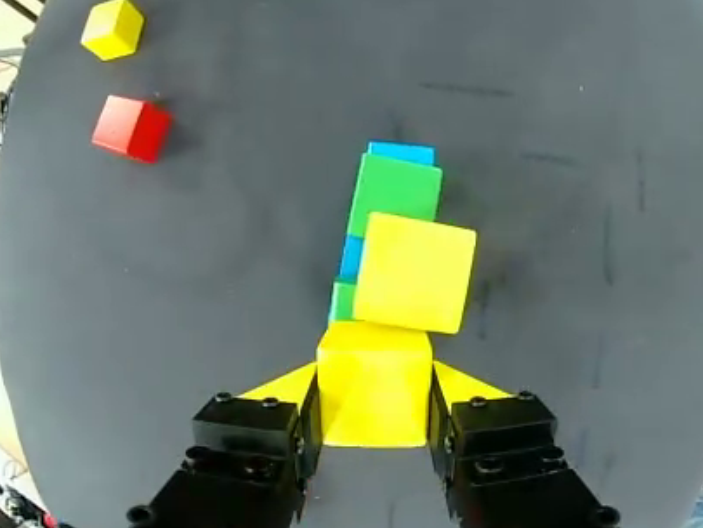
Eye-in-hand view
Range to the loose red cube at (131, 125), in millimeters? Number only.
157

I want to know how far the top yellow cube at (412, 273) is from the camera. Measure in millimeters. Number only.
97

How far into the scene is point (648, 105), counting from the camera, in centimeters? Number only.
16.9

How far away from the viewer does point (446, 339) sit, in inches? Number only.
7.3

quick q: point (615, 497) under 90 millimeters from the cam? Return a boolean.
false

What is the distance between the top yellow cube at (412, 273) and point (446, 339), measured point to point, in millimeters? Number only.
102

